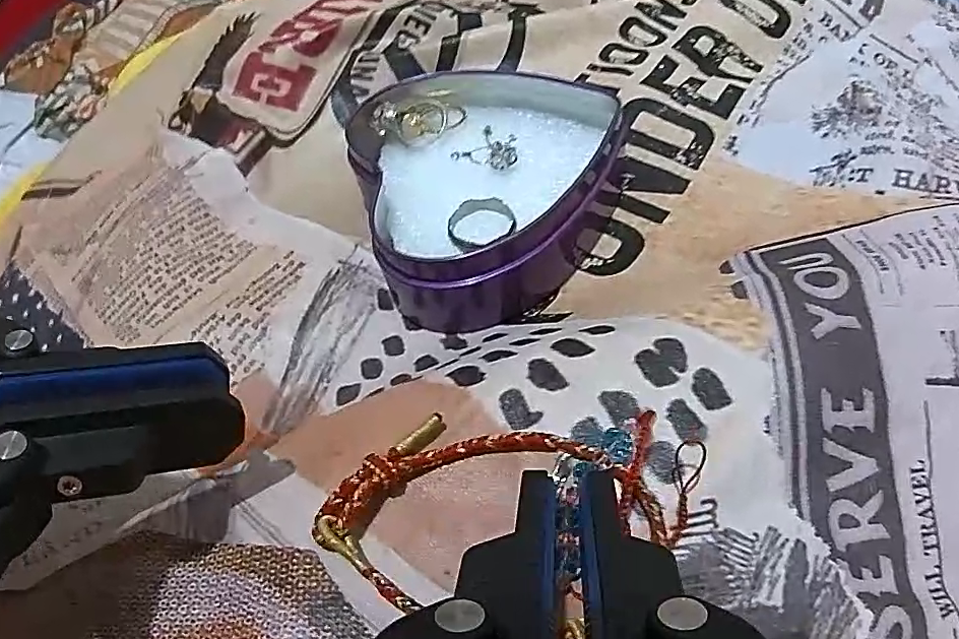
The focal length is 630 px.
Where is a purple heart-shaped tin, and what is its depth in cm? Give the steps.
Pixel: (486, 286)
Edge pixels: (368, 224), (619, 157)
Span in the image = √((619 − 368)² + (224 − 157)²) = 260 px
Actual span ≈ 8.5 cm
Distance = focal length × actual span ÷ span in the image = 630 × 8.5 ÷ 260 = 20.6 cm
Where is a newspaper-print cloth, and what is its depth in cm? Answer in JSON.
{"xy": [920, 255], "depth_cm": 16.6}
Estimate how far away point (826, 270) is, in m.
0.164
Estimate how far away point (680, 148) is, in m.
0.239
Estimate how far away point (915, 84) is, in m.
0.280
